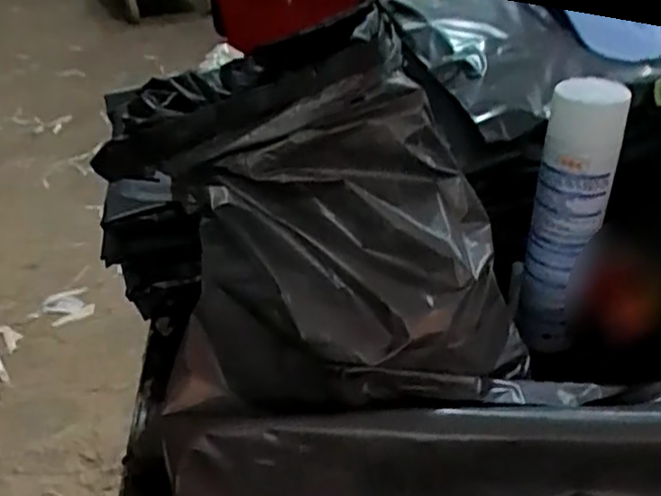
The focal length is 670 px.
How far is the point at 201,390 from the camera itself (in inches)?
18.97

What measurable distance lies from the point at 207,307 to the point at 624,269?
47.1 cm

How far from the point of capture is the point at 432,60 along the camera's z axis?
77.4 centimetres

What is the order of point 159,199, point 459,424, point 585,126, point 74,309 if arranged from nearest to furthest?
1. point 459,424
2. point 585,126
3. point 159,199
4. point 74,309

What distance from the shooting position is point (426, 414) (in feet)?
1.52

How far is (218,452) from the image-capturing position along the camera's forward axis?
18.23 inches

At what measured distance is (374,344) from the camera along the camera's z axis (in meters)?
0.47

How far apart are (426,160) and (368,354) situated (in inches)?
5.98

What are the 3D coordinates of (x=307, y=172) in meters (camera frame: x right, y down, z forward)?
(-0.016, -0.053, 0.476)

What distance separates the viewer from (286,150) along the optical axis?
1.532ft

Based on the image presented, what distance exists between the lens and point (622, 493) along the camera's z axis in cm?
48.2

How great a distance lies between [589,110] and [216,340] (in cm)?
37.0

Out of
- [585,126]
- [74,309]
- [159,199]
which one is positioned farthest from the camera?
[74,309]

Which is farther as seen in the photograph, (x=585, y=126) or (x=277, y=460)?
(x=585, y=126)

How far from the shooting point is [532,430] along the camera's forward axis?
453 mm

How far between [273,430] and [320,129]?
212 millimetres

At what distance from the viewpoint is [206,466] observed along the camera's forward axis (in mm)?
464

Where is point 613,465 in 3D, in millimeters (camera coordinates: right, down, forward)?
(196, 151, 465)

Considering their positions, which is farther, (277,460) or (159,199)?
(159,199)

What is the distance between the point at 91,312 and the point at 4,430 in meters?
0.46

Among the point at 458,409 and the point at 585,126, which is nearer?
the point at 458,409

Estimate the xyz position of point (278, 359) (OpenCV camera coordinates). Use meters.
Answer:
(-0.036, 0.076, 0.458)

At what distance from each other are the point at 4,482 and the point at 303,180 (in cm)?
139.8
